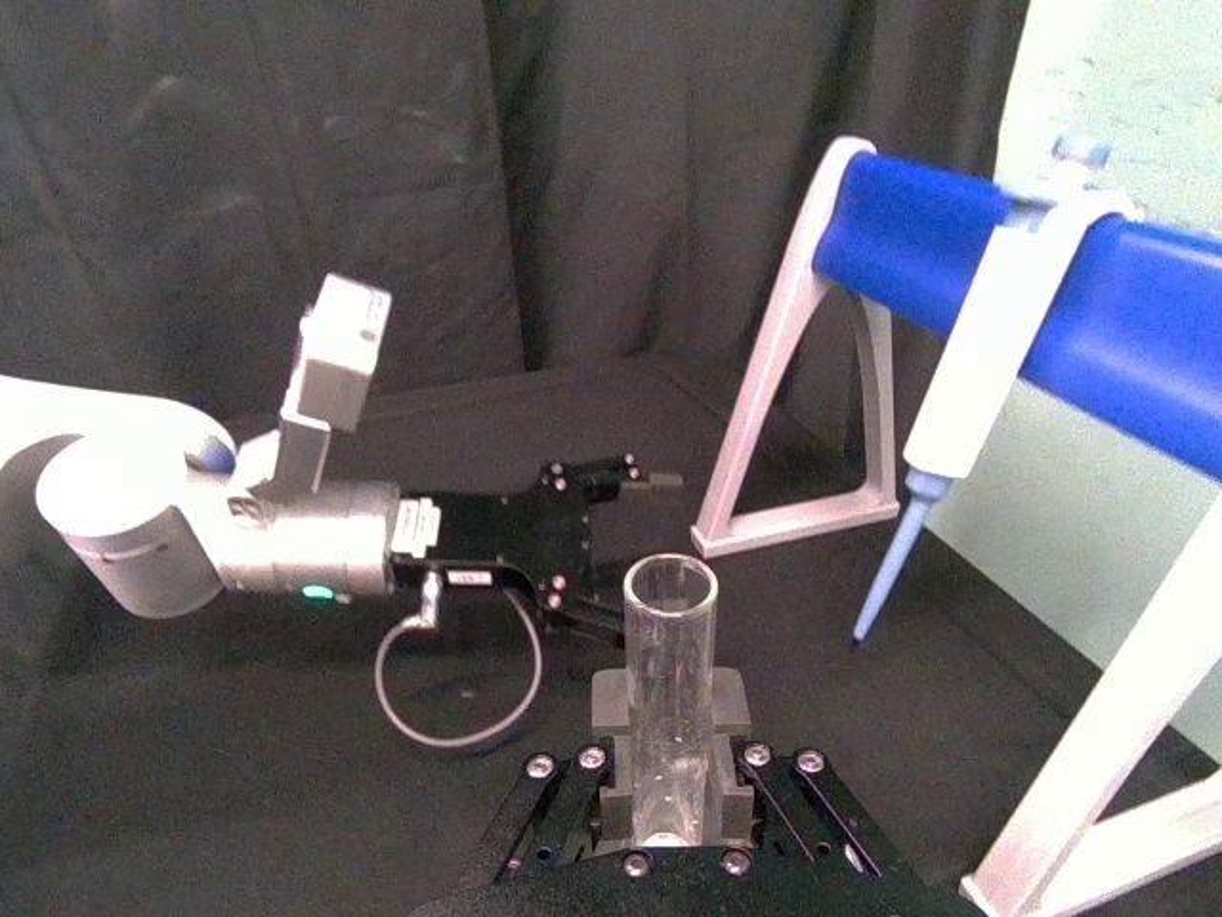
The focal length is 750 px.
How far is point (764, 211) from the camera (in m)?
0.79
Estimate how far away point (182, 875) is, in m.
0.34
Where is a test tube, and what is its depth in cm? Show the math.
Position in the image: (669, 587)
Endpoints: (629, 700), (711, 700)
Apparent size = 711 - 629 = 82 px
Real size ≈ 1.5 cm
Distance = focal length × real size / apparent size = 750 × 1.5 / 82 = 13.7 cm
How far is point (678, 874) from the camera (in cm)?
9.5
